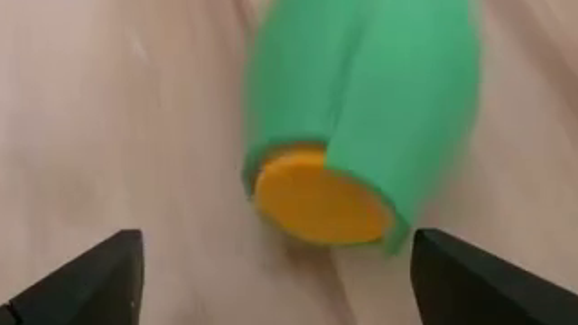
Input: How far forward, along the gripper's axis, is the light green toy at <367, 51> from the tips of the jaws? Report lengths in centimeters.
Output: 2.0
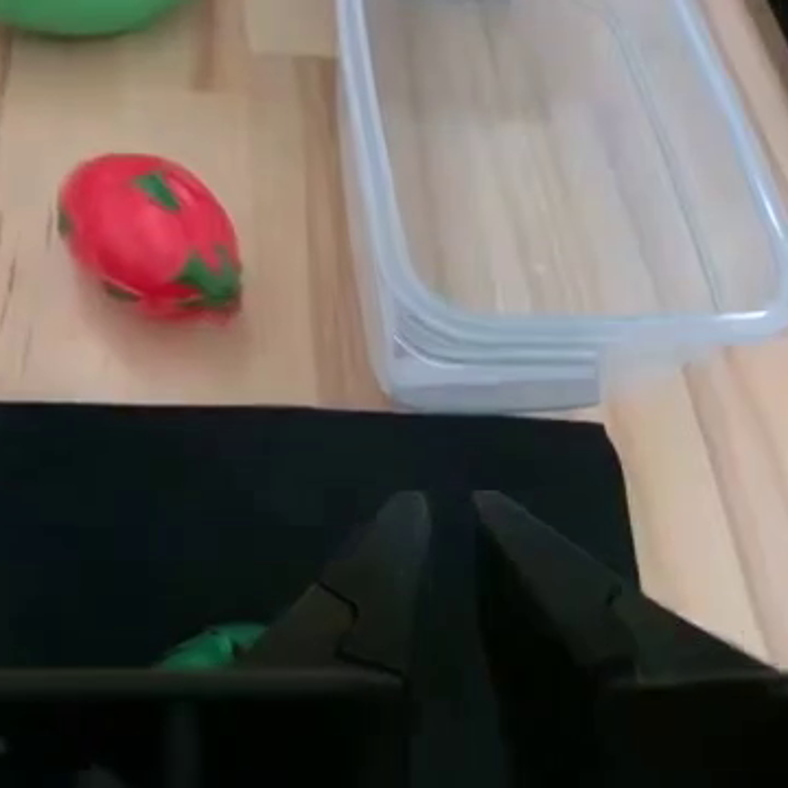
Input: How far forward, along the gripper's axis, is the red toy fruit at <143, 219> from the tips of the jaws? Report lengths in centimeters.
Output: 11.4
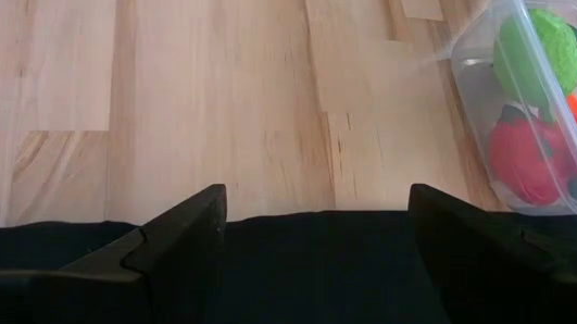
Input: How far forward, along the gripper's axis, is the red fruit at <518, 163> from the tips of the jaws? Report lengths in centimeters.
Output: 12.1
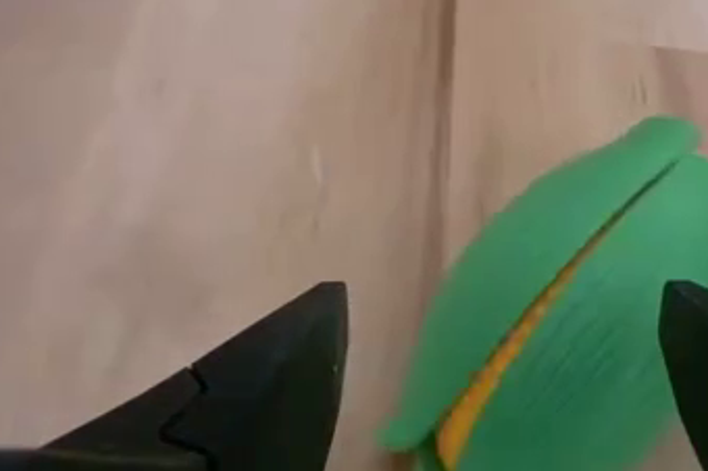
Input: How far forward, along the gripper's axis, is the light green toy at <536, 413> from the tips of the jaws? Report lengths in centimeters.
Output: 0.8
